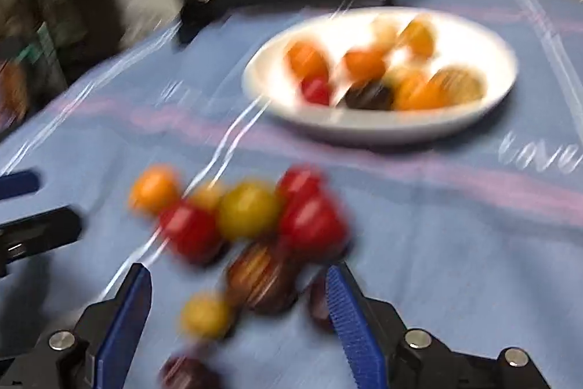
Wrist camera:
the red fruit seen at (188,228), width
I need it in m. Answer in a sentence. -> The real-world width of the red fruit seen at (188,228) is close to 0.030 metres.
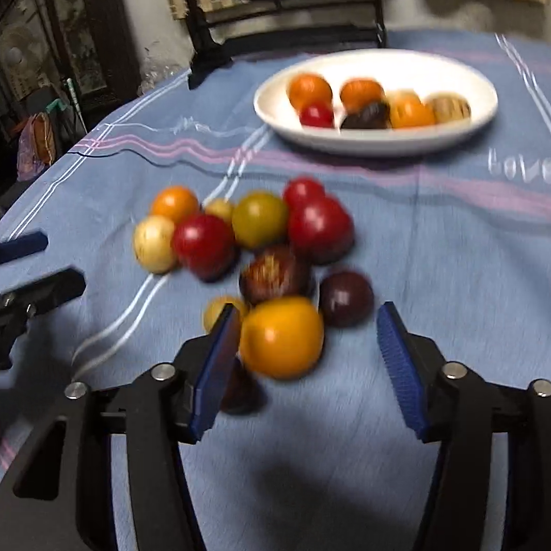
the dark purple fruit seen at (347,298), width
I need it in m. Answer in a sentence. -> The real-world width of the dark purple fruit seen at (347,298) is close to 0.027 metres.
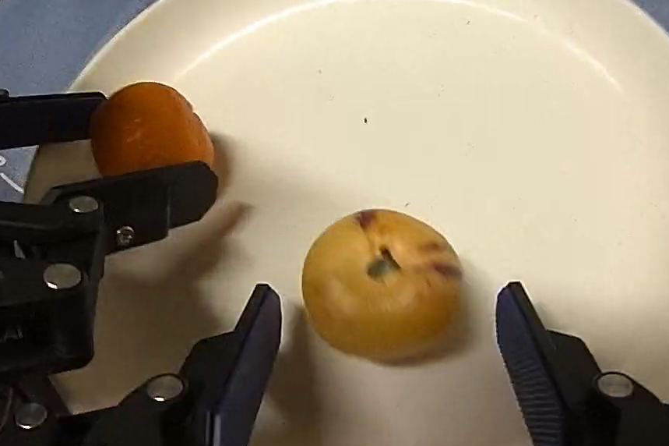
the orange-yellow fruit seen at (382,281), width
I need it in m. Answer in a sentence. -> The real-world width of the orange-yellow fruit seen at (382,281) is close to 0.040 metres.
